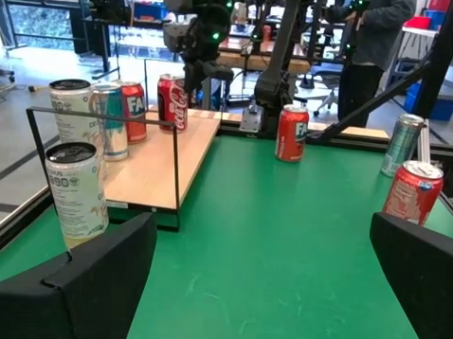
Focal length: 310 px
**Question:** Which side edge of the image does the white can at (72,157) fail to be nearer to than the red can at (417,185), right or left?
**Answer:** right

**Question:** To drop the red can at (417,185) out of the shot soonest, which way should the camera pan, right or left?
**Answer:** left

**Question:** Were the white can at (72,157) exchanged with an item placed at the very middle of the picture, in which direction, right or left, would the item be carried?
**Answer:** left

